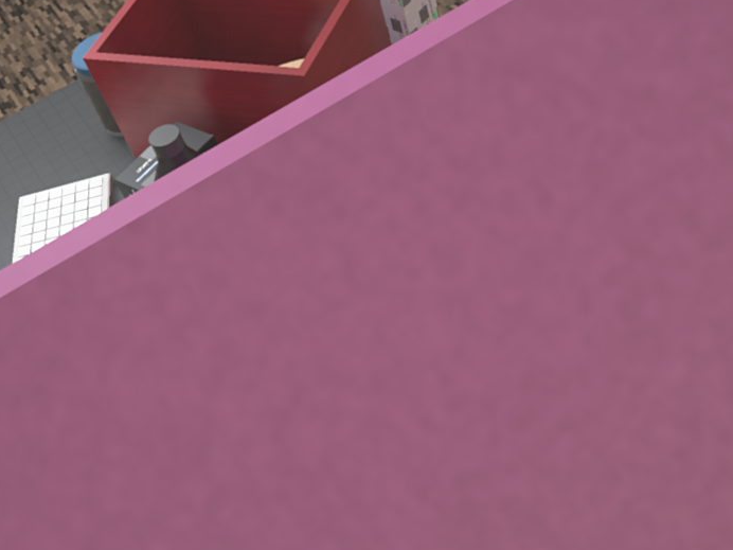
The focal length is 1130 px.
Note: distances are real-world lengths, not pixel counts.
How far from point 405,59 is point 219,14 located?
877 millimetres

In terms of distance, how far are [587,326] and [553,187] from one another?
0.173 metres

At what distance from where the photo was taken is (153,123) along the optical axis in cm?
140.2

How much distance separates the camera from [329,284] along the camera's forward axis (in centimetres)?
73.7

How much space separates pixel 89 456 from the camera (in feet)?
2.341

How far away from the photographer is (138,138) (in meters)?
1.438

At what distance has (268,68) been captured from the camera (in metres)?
1.256

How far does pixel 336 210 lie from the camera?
701 mm

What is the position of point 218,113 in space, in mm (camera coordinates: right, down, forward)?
(-175, -190, 1339)

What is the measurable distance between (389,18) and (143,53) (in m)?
0.315

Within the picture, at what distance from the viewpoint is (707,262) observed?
38.02 inches

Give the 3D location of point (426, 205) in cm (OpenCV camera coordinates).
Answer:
(3.9, -4.6, 74.1)

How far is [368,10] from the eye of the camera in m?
1.353

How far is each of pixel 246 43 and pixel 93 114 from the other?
0.286 m

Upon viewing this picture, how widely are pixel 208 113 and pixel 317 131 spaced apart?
0.716m

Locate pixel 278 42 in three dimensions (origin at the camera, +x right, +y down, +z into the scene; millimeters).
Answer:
(-116, -304, 1486)

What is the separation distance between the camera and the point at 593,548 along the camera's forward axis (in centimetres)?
118.0

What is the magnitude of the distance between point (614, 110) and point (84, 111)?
41.84 inches
